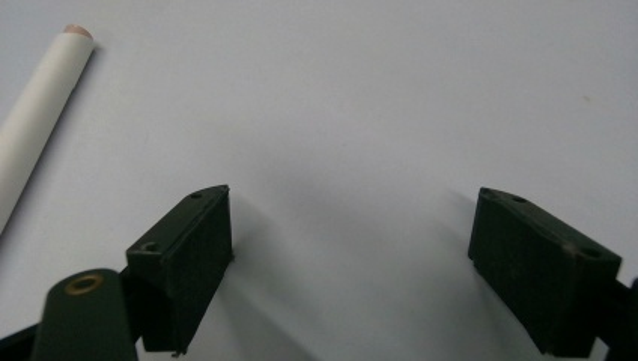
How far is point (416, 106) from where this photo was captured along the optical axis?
13.2cm

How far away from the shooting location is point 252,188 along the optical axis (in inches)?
4.50

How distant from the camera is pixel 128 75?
5.53 inches

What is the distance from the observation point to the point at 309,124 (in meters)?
0.13

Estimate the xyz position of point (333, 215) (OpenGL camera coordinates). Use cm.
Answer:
(0.5, -1.2, -10.9)

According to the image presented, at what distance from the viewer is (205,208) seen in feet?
0.25

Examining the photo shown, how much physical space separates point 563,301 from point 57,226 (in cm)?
14.0

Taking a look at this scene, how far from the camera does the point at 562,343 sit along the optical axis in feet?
0.20

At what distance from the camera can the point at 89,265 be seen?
3.99 inches

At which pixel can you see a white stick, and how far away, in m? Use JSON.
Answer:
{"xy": [36, 113], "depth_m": 0.119}

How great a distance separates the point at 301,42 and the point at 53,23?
12.2 centimetres

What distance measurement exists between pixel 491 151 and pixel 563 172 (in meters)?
0.03

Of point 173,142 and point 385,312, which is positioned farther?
point 173,142

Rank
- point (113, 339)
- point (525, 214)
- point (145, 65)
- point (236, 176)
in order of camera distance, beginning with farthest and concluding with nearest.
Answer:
1. point (145, 65)
2. point (236, 176)
3. point (525, 214)
4. point (113, 339)

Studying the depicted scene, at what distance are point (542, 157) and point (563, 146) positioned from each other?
11mm

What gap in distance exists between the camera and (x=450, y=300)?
0.315ft

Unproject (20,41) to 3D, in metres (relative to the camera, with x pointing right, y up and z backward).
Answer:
(-0.138, 0.064, -0.151)

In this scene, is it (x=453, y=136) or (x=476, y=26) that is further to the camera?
(x=476, y=26)
